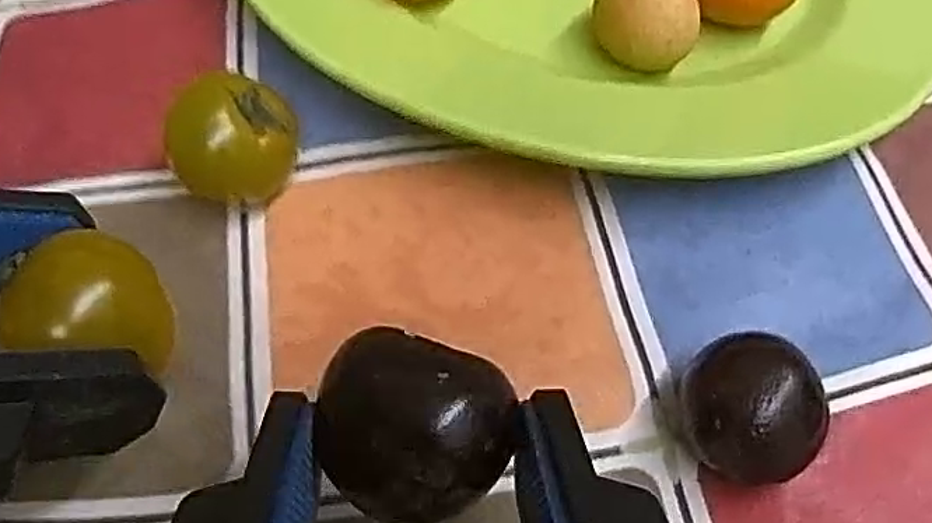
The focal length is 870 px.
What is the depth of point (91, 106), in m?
0.203
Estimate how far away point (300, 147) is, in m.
0.180
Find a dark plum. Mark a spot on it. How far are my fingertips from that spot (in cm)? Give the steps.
Where the fingertips would meet: pixel (424, 421), depth ≈ 12.9 cm
Dark plum: pixel (416, 445), depth ≈ 10.6 cm
Ahead = object depth − fingertip depth = 10.6 − 12.9 = -2.3 cm
Right of the fingertips ≈ -0.1 cm
Down from the fingertips ≈ -0.3 cm
Total distance = √(ahead² + right² + down²) = √((-2.3)² + (-0.1)² + (-0.3)²) = 2.3 cm
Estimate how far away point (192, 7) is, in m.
0.227
